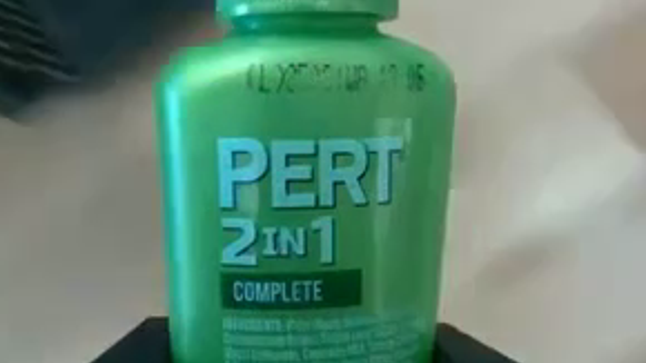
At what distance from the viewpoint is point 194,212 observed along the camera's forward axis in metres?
0.080

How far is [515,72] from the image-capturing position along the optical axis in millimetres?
222

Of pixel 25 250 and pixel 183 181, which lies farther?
pixel 25 250

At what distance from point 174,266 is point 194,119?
0.058 feet

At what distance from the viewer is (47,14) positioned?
22.2 cm

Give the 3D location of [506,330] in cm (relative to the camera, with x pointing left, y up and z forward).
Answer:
(-5.2, -4.4, 21.5)

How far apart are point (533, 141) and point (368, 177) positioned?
0.492 feet

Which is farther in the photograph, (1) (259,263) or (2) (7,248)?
(2) (7,248)

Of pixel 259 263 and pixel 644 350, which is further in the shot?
pixel 644 350

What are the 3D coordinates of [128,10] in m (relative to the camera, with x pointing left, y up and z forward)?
(0.061, 0.053, 0.222)

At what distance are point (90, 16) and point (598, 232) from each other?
0.540ft

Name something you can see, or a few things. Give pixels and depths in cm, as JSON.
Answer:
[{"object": "green PERT bottle", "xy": [306, 257], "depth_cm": 8.0}]

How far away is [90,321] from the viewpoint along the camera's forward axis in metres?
0.215

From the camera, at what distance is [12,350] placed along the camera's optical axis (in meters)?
0.214

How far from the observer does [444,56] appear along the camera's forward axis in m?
0.223

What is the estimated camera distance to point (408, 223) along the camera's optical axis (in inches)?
3.34

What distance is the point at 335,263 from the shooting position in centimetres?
8.1
